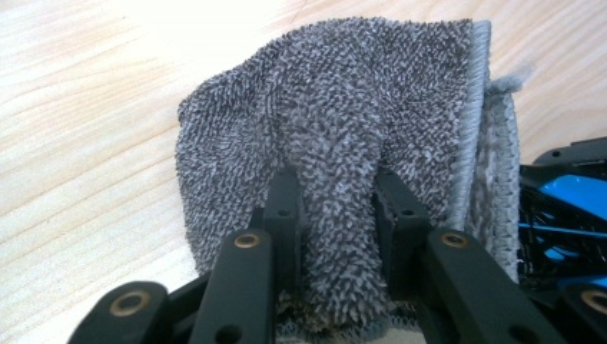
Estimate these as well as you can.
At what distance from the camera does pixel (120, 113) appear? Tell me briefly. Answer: I'd say 0.152 m.
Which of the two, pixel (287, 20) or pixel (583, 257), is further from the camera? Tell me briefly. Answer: Pixel (287, 20) is farther.
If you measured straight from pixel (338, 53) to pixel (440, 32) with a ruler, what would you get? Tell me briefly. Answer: Looks like 0.034 m.
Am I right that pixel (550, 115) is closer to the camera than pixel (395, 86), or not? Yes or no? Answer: no
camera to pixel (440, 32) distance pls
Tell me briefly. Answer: Depth: 0.099 m.
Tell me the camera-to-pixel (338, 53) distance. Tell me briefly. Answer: Depth: 0.096 m.
